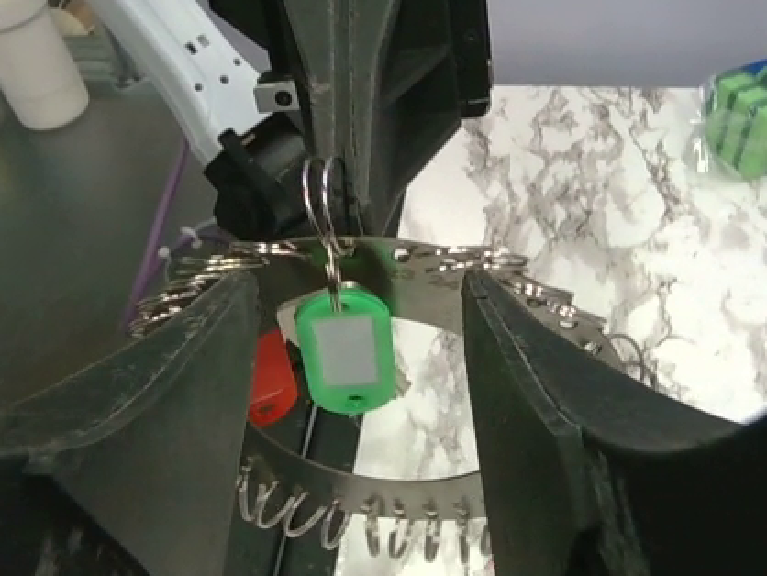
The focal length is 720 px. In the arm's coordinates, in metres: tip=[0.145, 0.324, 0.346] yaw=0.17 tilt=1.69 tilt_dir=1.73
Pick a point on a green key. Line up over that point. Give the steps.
Green key: at (347, 347)
Spot straight below the gripper: (360, 311)
Offset right in the image ≈ -0.004 m
Offset up in the image ≈ -0.004 m
Image right, in the arm's axes = (cos(yaw), sin(yaw)) = (cos(0.17), sin(0.17)) = (0.986, 0.169)
Image up, in the arm's axes = (-sin(yaw), cos(yaw)) = (-0.169, 0.986)
Move = offset right * image right + offset up * image up = -0.004 * (0.986, 0.169) + (-0.004) * (-0.169, 0.986) = (-0.003, -0.005) m
Goal = tip + move = (0.145, 0.324) + (-0.003, -0.005) = (0.142, 0.319) m
Distance to move = sqrt((-0.003)^2 + (-0.005)^2) = 0.006 m
Lined up before the move (within 0.02 m)? 0.006 < 0.02, so yes
